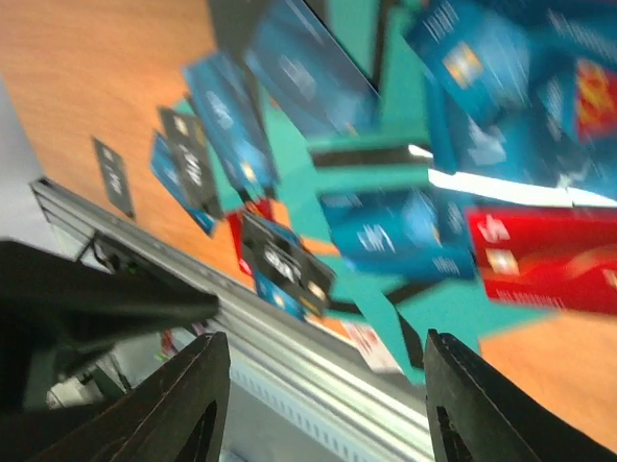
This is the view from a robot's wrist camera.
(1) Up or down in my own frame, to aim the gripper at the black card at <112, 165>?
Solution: Down.
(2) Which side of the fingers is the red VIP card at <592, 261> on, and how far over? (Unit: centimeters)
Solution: Right by 10.1 centimeters.
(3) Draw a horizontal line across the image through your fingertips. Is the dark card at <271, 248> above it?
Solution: Yes.
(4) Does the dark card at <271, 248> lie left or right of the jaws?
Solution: Left.
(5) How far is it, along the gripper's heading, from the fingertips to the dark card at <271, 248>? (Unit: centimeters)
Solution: 18.5 centimeters.
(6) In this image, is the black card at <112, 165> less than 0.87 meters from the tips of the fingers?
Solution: Yes.
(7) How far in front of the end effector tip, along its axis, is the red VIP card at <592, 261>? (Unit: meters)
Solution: 0.061 meters.
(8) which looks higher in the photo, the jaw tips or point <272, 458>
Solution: The jaw tips.
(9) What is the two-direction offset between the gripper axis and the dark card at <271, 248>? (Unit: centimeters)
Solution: Left by 4.0 centimeters, down by 8.4 centimeters.
